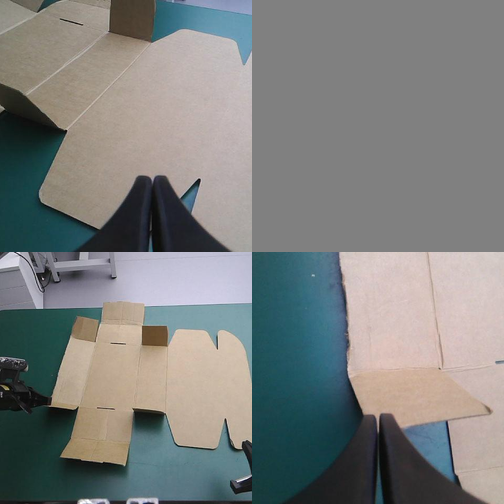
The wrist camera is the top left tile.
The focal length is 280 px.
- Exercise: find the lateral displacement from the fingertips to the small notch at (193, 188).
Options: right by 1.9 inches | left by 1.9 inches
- right by 1.9 inches
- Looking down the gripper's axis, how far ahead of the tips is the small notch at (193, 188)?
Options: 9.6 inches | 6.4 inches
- 6.4 inches
